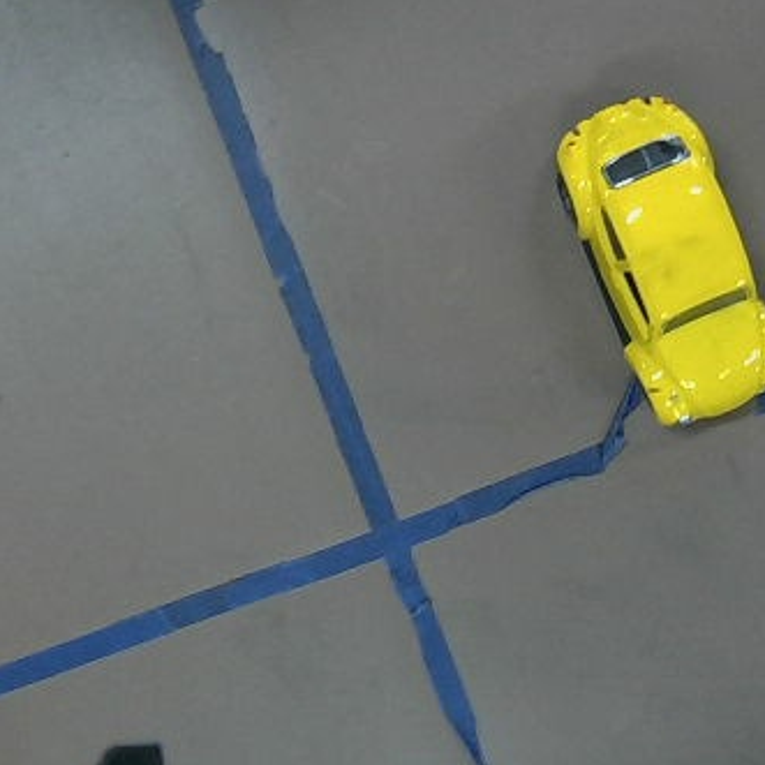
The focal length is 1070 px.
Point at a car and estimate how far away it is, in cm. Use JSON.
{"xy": [641, 195], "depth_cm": 32.8}
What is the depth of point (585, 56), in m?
0.358
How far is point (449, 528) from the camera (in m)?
0.376
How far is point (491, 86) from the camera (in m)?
0.359
